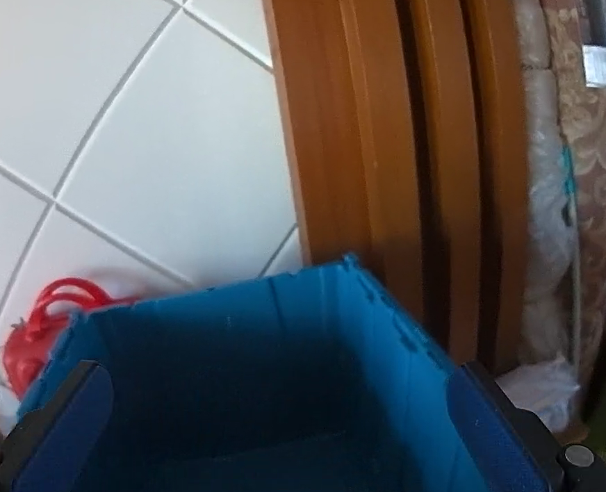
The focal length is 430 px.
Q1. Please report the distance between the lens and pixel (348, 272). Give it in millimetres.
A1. 568 mm.

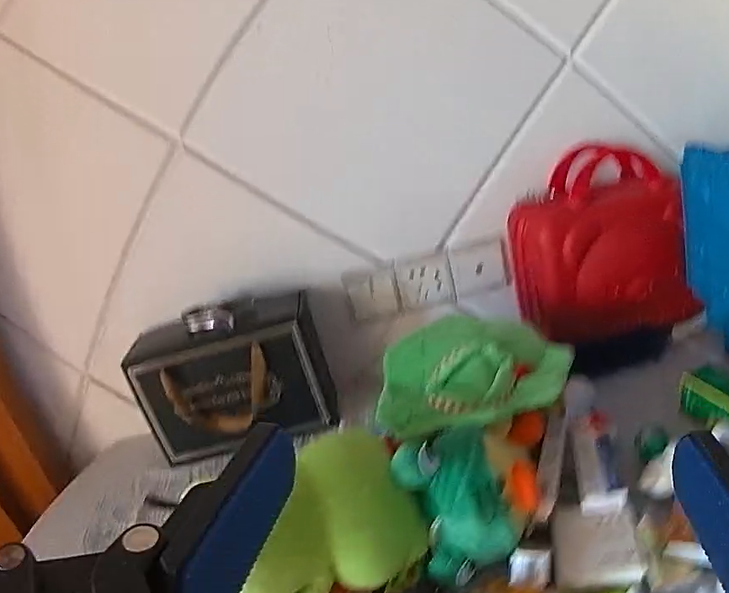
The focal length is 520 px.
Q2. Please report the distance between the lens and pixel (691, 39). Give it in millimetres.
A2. 675 mm.

